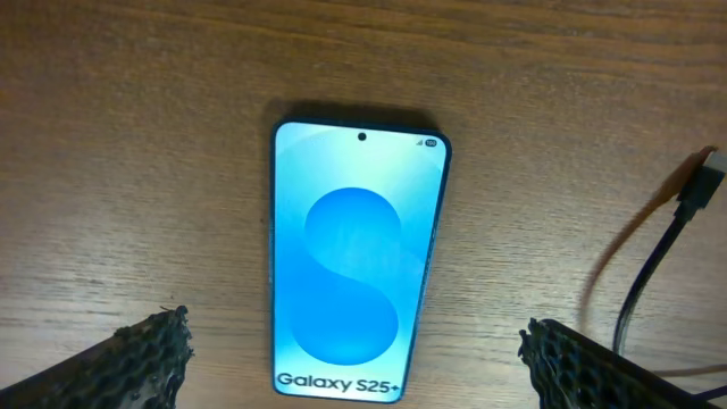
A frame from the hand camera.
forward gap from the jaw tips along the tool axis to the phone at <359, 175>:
7.7 centimeters
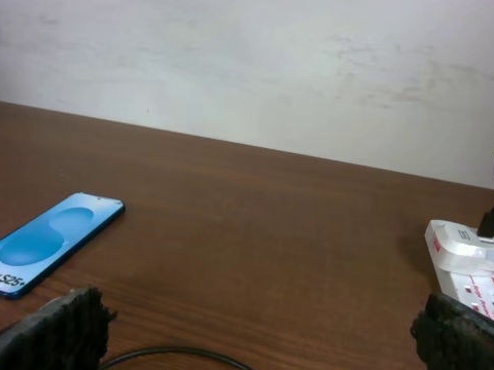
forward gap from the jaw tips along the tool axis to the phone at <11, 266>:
17.3 centimeters
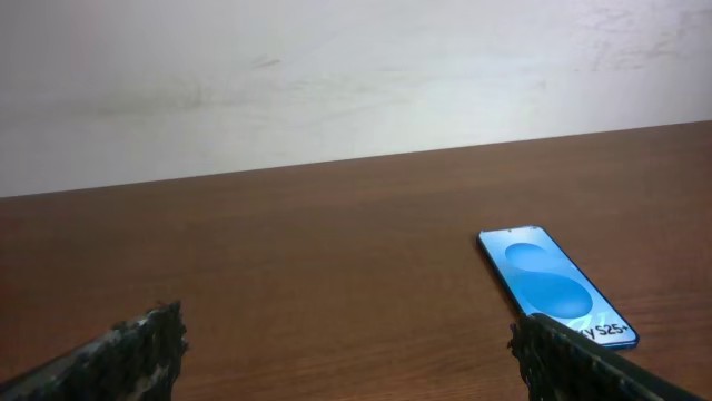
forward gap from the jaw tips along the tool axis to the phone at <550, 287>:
18.8 centimeters
